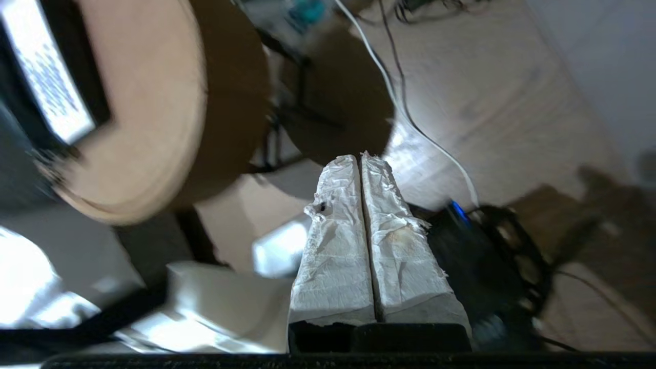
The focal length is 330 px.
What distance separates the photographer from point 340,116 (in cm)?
95.4

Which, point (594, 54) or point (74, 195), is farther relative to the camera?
point (594, 54)

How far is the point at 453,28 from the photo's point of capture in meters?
0.81

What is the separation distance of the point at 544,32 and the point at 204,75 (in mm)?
750

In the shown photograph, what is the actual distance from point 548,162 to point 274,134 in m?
0.75

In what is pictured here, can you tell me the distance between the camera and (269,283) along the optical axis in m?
0.47

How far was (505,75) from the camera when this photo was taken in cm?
78.4

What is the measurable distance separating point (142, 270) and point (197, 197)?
1.879 feet

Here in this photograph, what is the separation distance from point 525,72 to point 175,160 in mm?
774

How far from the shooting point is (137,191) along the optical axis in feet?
1.58

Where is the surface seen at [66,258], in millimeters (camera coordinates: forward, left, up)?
(776, 621, -169)

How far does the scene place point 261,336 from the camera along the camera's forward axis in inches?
16.62

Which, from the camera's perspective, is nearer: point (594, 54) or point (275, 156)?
point (594, 54)

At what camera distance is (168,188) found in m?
0.45

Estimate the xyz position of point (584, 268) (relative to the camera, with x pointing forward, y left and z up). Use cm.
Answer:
(80.6, -62.3, -20.1)

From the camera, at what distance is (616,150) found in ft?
2.42

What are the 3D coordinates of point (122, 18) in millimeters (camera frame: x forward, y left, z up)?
(429, 271, 219)

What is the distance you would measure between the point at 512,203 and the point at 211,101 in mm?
754

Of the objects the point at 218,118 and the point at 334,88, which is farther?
the point at 334,88

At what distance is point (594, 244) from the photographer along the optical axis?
0.79 meters

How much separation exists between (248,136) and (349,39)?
21.70 inches

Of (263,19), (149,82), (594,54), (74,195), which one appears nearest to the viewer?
(149,82)

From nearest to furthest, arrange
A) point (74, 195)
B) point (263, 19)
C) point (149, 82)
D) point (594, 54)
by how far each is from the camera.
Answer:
point (149, 82) < point (74, 195) < point (594, 54) < point (263, 19)
